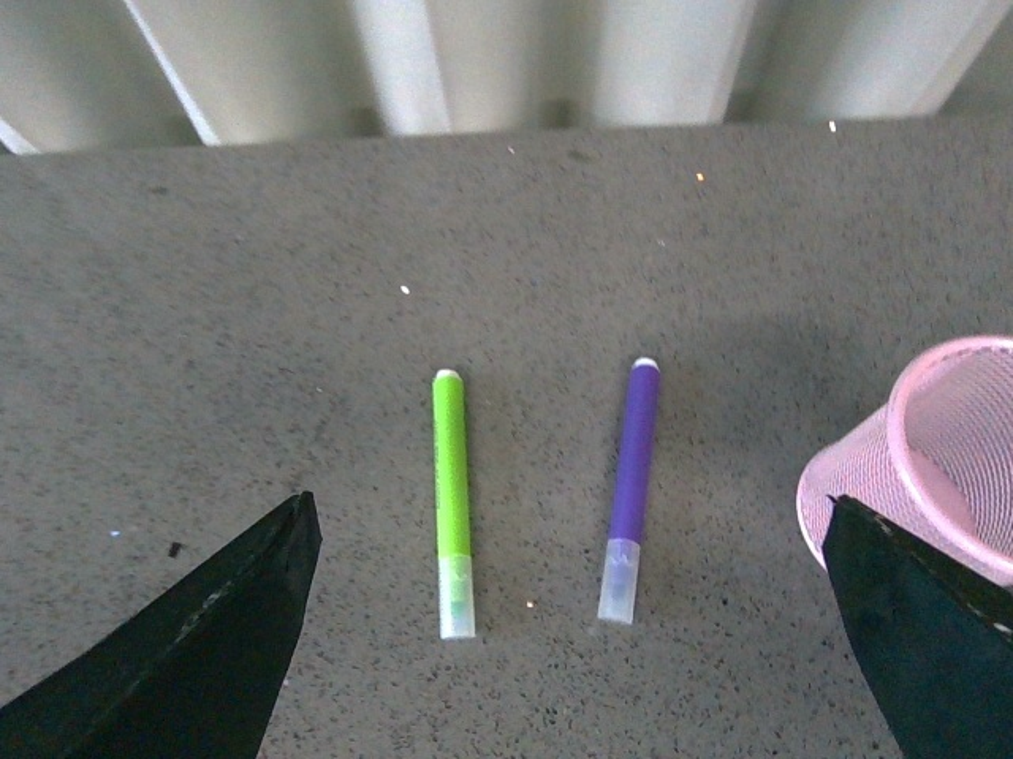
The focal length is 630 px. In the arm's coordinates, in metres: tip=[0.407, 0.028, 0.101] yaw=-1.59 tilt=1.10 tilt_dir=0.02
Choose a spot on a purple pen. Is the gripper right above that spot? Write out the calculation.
Purple pen: at (618, 600)
Where the gripper would land: (555, 695)
Error right in the image ≈ 0.029 m
Error up in the image ≈ 0.038 m
Image right, in the arm's axes = (cos(yaw), sin(yaw)) = (cos(-1.59), sin(-1.59)) = (-0.019, -1.000)
Image up, in the arm's axes = (-sin(yaw), cos(yaw)) = (1.000, -0.019)
Move = error right * image right + error up * image up = 0.029 * (-0.019, -1.000) + 0.038 * (1.000, -0.019) = (0.037, -0.030) m
New position = tip + move = (0.407, 0.028) + (0.037, -0.030) = (0.444, -0.002) m
Distance to move = sqrt(0.037^2 + (-0.030)^2) = 0.048 m
Lined up (within 0.02 m)? 0.048 >= 0.02, so no
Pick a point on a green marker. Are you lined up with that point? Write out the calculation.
Green marker: at (448, 388)
Where the gripper would land: (555, 695)
Error right in the image ≈ -0.051 m
Error up in the image ≈ 0.142 m
Image right, in the arm's axes = (cos(yaw), sin(yaw)) = (cos(-1.59), sin(-1.59)) = (-0.019, -1.000)
Image up, in the arm's axes = (-sin(yaw), cos(yaw)) = (1.000, -0.019)
Move = error right * image right + error up * image up = -0.051 * (-0.019, -1.000) + 0.142 * (1.000, -0.019) = (0.143, 0.048) m
New position = tip + move = (0.407, 0.028) + (0.143, 0.048) = (0.550, 0.076) m
Distance to move = sqrt(0.143^2 + 0.048^2) = 0.151 m
Lined up (within 0.02 m)? 0.151 >= 0.02, so no
